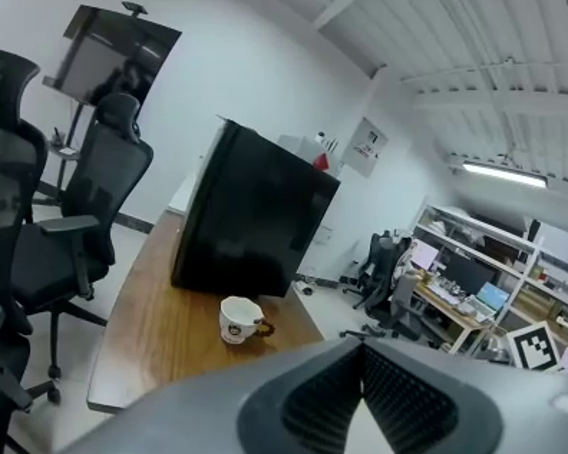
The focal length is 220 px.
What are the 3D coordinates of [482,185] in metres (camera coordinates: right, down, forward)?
(3.331, -0.786, 2.680)

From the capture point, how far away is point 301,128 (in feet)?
7.370

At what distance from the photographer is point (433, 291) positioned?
186.2 centimetres

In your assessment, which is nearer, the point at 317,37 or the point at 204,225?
the point at 204,225

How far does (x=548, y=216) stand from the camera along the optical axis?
1.646m

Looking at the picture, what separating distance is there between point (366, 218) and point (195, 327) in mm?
2580

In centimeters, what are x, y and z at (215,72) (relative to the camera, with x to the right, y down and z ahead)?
(-70.6, -141.0, 185.2)

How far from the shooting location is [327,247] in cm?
266.2

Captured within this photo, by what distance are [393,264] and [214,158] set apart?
1.593m

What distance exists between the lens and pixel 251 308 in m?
0.565

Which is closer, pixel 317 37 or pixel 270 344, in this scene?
pixel 270 344

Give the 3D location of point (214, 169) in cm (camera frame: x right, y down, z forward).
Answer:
(-17.7, -14.2, 55.7)

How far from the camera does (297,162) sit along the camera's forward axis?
0.604m

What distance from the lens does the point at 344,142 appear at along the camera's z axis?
7.475ft

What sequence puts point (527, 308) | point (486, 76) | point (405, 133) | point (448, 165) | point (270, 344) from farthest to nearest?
point (448, 165), point (405, 133), point (527, 308), point (486, 76), point (270, 344)

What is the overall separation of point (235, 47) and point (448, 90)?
2327 mm

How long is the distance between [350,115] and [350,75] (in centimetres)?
48.4

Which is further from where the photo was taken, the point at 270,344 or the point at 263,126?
the point at 263,126

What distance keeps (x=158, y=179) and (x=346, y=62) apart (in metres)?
2.324

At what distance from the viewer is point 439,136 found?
8.852ft

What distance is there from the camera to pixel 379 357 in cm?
8.2

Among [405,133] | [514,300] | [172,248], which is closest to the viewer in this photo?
[172,248]

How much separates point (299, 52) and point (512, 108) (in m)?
2.160
